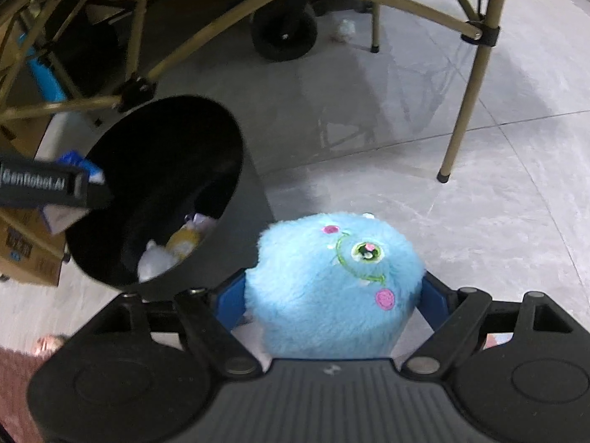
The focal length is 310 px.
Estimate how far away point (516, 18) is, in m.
0.91
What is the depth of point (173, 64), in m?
0.26
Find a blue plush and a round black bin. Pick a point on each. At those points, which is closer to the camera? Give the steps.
Blue plush: at (333, 288), depth: about 11.1 cm
Round black bin: at (175, 157), depth: about 38.2 cm
Compare the depths: 11.1 < 38.2
Answer: blue plush
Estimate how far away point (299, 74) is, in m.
0.73
